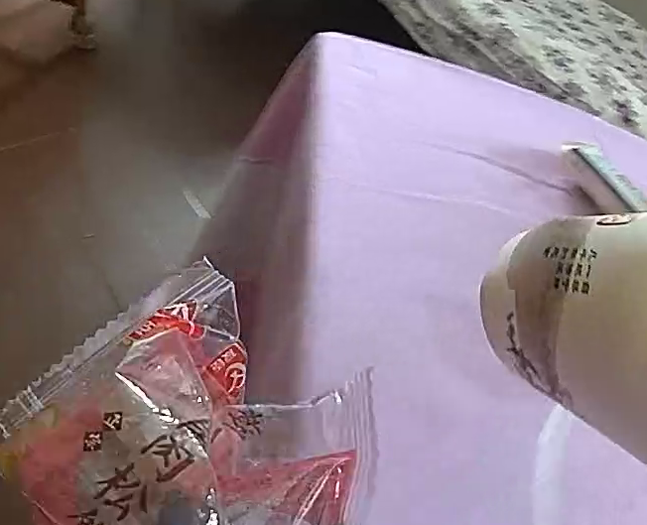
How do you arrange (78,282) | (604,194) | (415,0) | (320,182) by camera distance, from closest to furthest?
(320,182)
(604,194)
(78,282)
(415,0)

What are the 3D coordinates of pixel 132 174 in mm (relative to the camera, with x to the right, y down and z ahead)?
(-330, -162, 1031)

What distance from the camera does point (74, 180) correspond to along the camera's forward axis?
98.9 centimetres

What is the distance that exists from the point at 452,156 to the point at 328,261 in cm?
13.4

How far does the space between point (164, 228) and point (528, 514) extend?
0.833 metres

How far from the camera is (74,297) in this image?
0.827 m

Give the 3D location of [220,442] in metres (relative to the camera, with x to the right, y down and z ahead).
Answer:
(-0.015, 0.026, 0.086)

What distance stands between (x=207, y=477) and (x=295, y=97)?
0.392 m

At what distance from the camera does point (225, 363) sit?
10.0 centimetres

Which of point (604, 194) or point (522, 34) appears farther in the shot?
point (522, 34)

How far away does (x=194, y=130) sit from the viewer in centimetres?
115.4

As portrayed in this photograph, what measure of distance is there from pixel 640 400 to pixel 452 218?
20.2cm

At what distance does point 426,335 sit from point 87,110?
106.4cm

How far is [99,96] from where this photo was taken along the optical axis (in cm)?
117.4

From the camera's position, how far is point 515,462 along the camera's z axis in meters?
0.225

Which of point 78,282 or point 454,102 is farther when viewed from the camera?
point 78,282

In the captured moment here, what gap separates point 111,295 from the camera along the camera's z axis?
0.846 metres

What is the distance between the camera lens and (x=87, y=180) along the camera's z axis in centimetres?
99.6

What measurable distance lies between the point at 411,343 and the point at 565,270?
10.7 cm

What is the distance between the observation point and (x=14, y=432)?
0.292 feet

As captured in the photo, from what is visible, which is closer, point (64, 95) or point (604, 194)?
point (604, 194)

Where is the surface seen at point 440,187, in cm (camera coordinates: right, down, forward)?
(6.5, -4.3, 33.6)

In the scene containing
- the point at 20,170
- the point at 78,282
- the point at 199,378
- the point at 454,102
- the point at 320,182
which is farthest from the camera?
the point at 20,170
